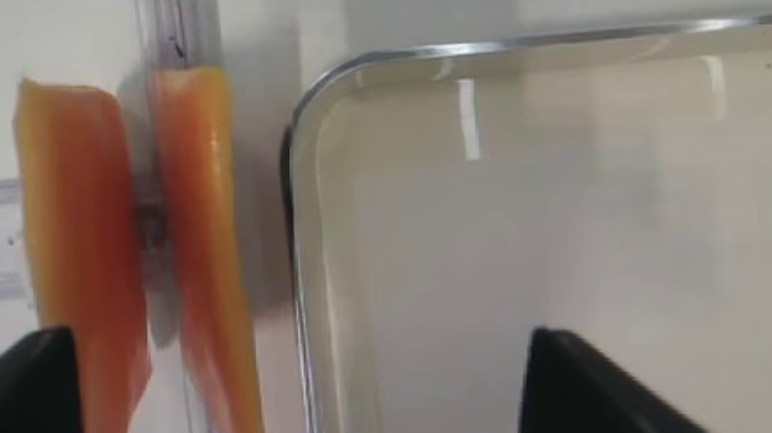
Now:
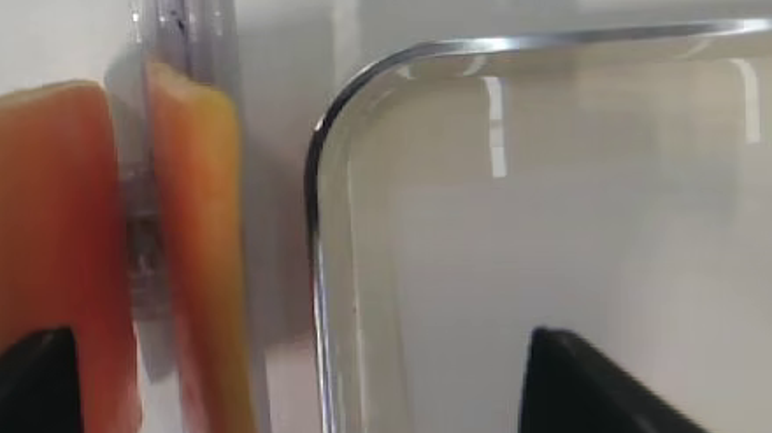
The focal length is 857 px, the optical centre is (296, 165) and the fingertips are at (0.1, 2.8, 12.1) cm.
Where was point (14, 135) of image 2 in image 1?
[68, 118]
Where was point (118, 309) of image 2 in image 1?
[131, 281]
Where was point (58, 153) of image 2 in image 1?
[92, 143]
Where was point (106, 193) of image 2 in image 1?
[121, 184]
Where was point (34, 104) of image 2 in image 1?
[79, 95]
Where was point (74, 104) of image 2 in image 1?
[101, 105]
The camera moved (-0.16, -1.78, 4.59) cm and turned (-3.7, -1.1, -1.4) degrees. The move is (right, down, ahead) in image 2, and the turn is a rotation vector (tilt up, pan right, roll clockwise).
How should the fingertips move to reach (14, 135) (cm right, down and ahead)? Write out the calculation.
Match in image 1: (68, 118)
Lens distortion: small
With the camera's turn undone = (68, 118) rotated by (3.7, 1.1, 1.4) degrees = (86, 57)
Disparity in y = 57 - 135 = -78 px
Pixels from centre = 57 - 165 = -108 px
Depth = (focal length × move down - pixels from centre × move ahead) / disparity = (857 × (-1.78) - (-108) × 4.59) / (-78) = (-1525.46 - (-495.72)) / (-78) = -1029.74 / (-78) = 13.2 cm
Right of the camera = (x - centre x) × depth / focal length = (14 - 296) × 13.2 / 857 = -4.3 cm
Down from the camera = (y - centre y) × depth / focal length = (135 - 165) × 13.2 / 857 = -0.5 cm
Offset = (right, down, depth) - fingertips = (-4.3, -0.5, 13.2) - (0.1, 2.8, 12.1) = (-4.4, -3.3, 1.1) cm
Between the fingers? no
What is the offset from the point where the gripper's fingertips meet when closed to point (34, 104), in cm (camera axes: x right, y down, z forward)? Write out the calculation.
Match in image 1: (79, 95)
Lens distortion: small
With the camera's turn undone = (79, 95) rotated by (3.7, 1.1, 1.4) degrees = (97, 34)
Disparity in y = 34 - 104 = -70 px
Pixels from centre = 34 - 165 = -131 px
Depth = (focal length × move down - pixels from centre × move ahead) / disparity = (857 × (-1.78) - (-131) × 4.59) / (-70) = (-1525.46 - (-601.29)) / (-70) = -924.17 / (-70) = 13.2 cm
Right of the camera = (x - centre x) × depth / focal length = (34 - 296) × 13.2 / 857 = -4.0 cm
Down from the camera = (y - centre y) × depth / focal length = (104 - 165) × 13.2 / 857 = -0.9 cm
Offset = (right, down, depth) - fingertips = (-4.0, -0.9, 13.2) - (0.1, 2.8, 12.1) = (-4.1, -3.7, 1.1) cm
Between the fingers? no
